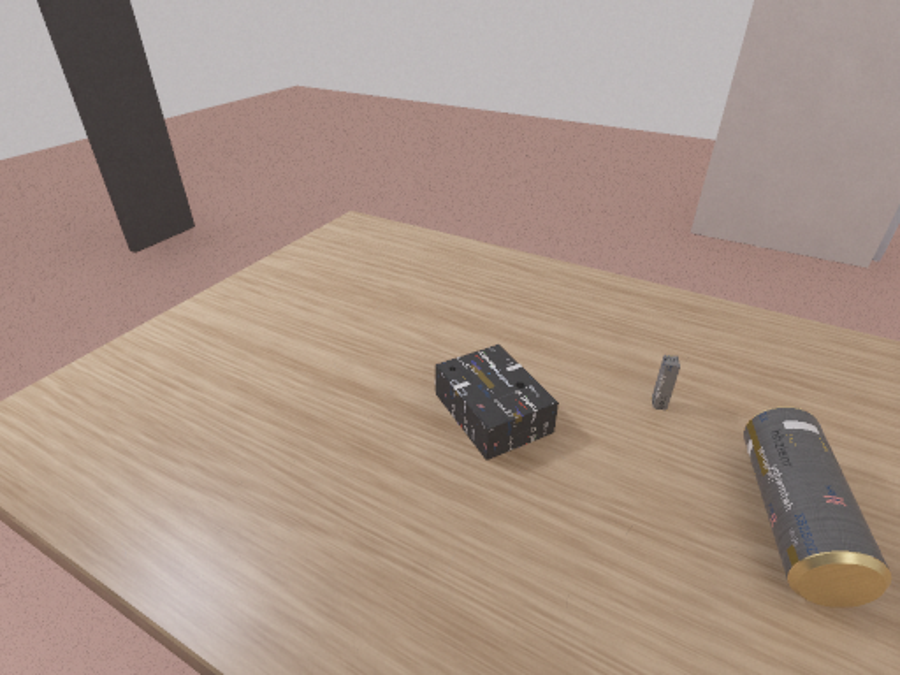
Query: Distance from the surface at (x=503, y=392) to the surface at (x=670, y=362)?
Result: 143 mm
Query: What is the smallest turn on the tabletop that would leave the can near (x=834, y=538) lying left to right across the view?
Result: 78 degrees
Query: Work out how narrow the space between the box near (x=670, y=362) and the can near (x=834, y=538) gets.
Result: 62 mm
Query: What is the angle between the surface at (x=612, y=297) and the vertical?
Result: 90 degrees
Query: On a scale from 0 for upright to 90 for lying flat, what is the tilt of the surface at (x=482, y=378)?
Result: 90 degrees
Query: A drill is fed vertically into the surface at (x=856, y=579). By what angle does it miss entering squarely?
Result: 90 degrees
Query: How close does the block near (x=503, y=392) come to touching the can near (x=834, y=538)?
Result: 146 mm
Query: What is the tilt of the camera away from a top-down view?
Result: 55 degrees
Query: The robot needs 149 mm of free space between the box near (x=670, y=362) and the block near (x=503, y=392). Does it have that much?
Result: No
